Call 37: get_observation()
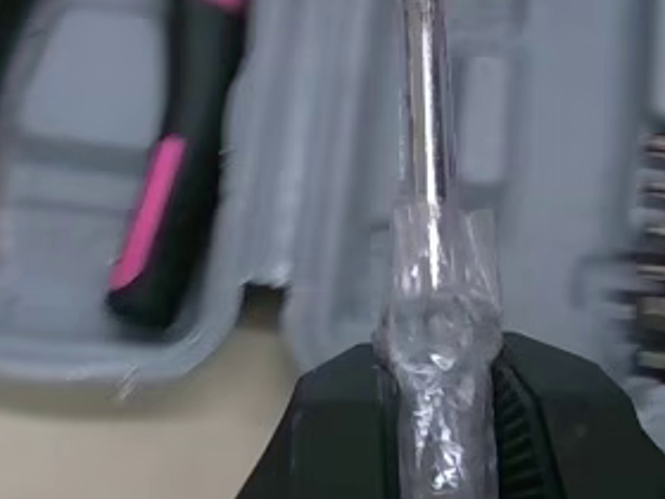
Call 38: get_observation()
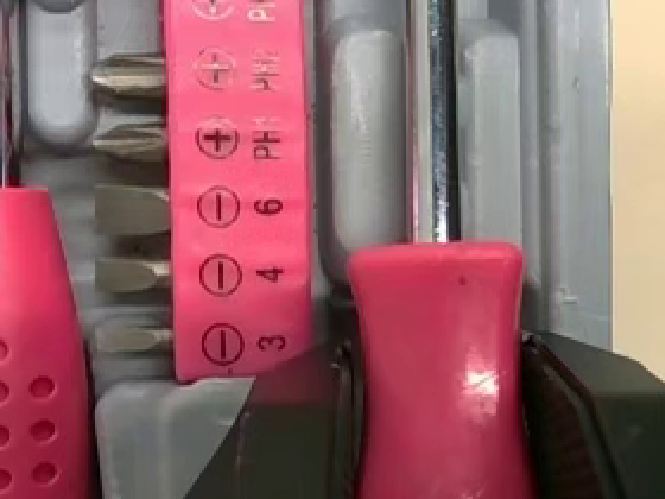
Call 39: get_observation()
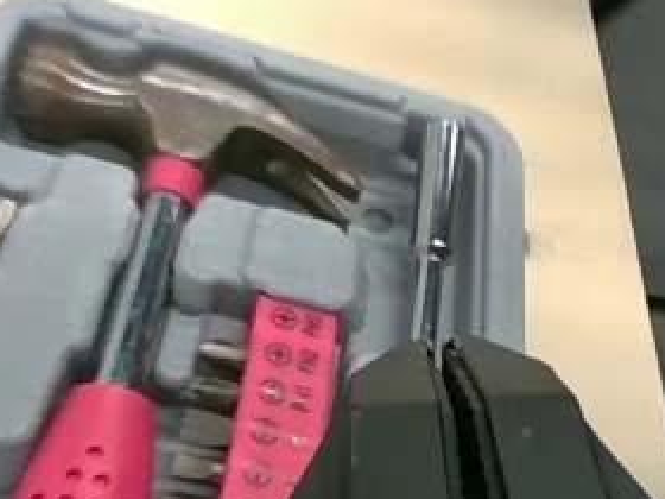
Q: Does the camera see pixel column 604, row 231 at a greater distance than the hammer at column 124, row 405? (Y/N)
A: Y
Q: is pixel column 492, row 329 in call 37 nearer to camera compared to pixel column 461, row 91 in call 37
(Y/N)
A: Y
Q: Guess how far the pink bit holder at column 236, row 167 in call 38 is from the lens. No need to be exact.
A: 11 cm
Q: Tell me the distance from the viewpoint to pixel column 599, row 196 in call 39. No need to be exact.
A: 23 cm
